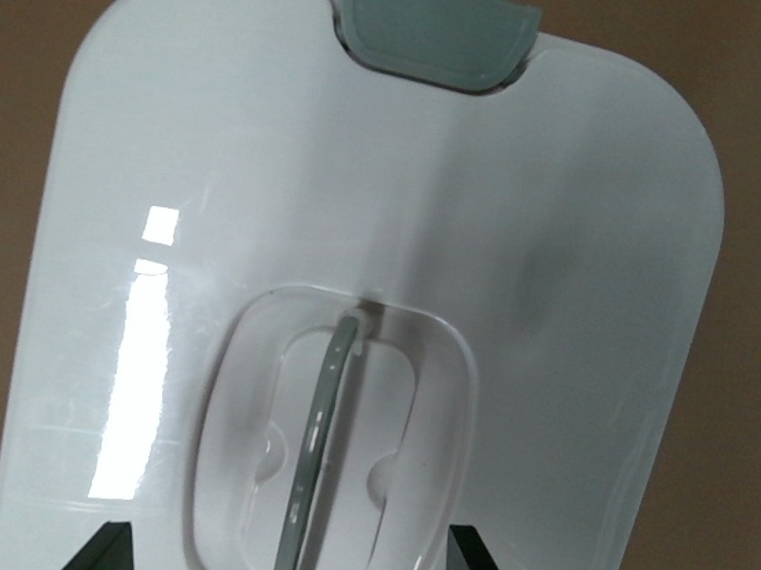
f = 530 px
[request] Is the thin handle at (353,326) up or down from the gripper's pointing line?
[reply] Up
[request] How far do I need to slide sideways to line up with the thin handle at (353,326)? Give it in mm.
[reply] Right: 20 mm
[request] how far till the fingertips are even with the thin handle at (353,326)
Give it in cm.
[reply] 3.0 cm
